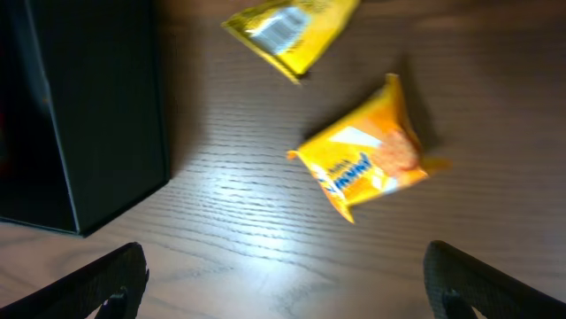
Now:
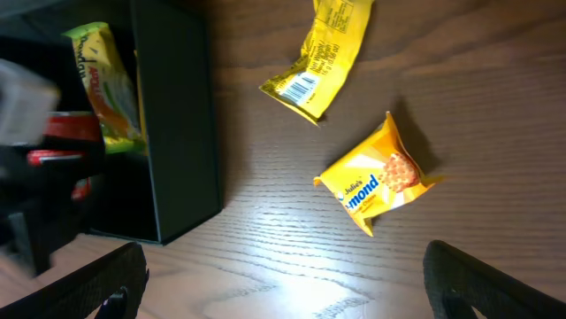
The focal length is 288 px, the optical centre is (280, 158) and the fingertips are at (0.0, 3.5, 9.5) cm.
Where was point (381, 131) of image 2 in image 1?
[381, 100]
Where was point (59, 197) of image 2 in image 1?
out of view
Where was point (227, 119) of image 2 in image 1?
[177, 64]
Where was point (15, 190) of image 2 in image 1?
out of view
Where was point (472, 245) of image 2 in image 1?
[457, 234]
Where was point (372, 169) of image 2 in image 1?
[364, 147]
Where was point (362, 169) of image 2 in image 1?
[351, 145]
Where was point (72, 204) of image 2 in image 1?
out of view
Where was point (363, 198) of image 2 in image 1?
[349, 181]
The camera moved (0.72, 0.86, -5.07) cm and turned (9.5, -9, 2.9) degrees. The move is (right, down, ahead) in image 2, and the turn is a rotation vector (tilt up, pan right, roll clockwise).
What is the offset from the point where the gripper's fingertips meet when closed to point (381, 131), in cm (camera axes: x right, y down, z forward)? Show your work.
Same point in image 1: (381, 100)
Lens distortion: small
With the camera's turn undone = (381, 100) rotated by (-9.5, 9, -2.9) degrees = (430, 140)
Disparity in x = 430 − 381 = 49 px
Pixels from centre = 430 − 280 = 150 px
Depth = (focal length × move right − pixels from centre × move ahead) ÷ disparity = (288 × 0.72 − 150 × (-5.07)) ÷ 49 = (207.36 − (-760.5)) ÷ 49 = 967.86 ÷ 49 = 19.8 cm
Right of the camera = (x − centre x) × depth ÷ focal length = (381 − 280) × 19.8 ÷ 288 = 6.9 cm
Down from the camera = (y − centre y) × depth ÷ focal length = (131 − 158) × 19.8 ÷ 288 = -1.9 cm
Offset = (right, down, depth) − fingertips = (6.9, -1.9, 19.8) − (0.0, 3.5, 9.5) = (6.9, -5.4, 10.3) cm
Between the fingers? no
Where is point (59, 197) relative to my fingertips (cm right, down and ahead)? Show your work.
Same point in image 1: out of view, so can't triangulate
Estimated depth ≈ 19.1 cm
Right of the camera = (x − centre x) × depth ÷ focal length = (59 − 280) × 19.1 ÷ 288 = -14.7 cm
Down from the camera = (y − centre y) × depth ÷ focal length = (197 − 158) × 19.1 ÷ 288 = 2.6 cm
Offset = (right, down, depth) − fingertips = (-14.7, 2.6, 19.1) − (0.0, 3.5, 9.5) = (-14.7, -0.9, 9.6) cm
Between the fingers? no
